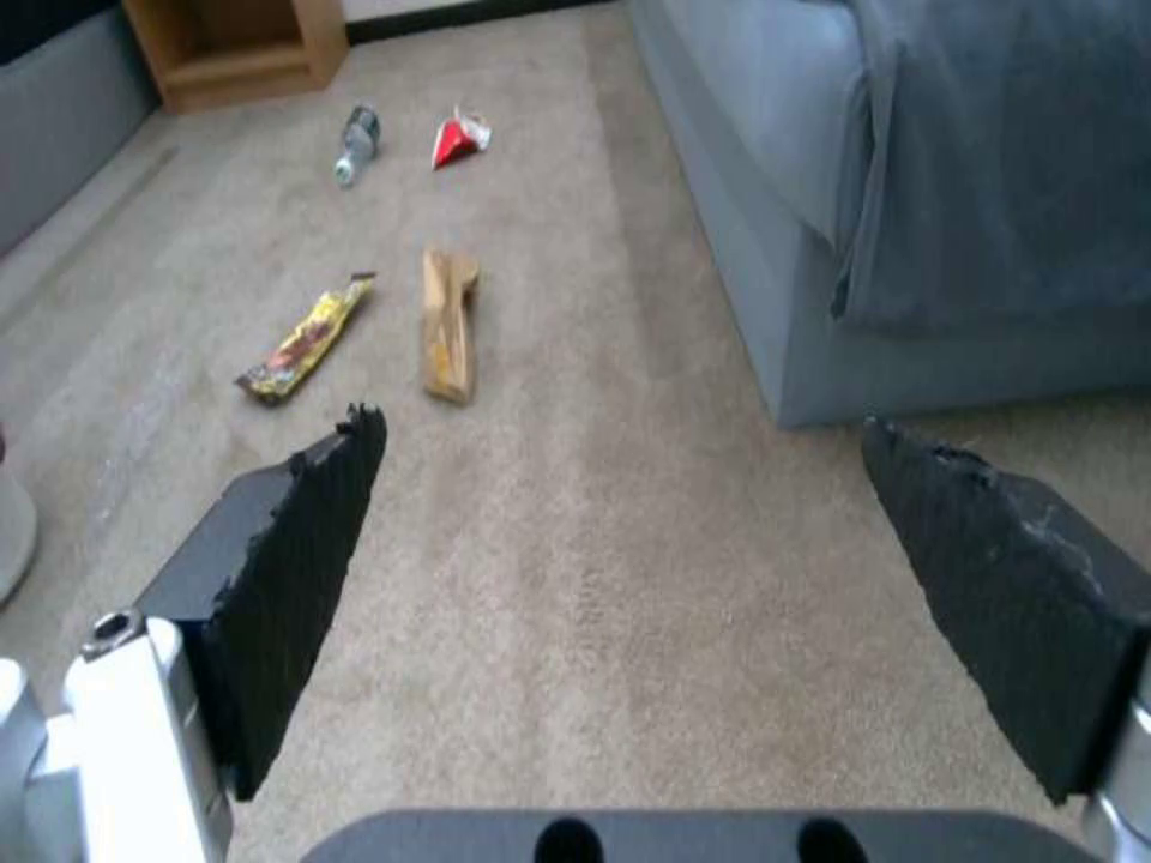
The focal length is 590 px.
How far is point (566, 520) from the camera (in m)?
0.548
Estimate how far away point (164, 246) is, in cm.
102.3
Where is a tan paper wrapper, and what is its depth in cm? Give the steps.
Location: (449, 321)
Edge pixels: (448, 400), (451, 253)
Apparent span = sqrt((451 - 448)^2 + (400 - 253)^2) = 147 px
Real span ≈ 17.5 cm
Depth = focal length * real span / apparent span = 590 * 17.5 / 147 = 70.2 cm
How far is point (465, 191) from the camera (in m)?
1.020
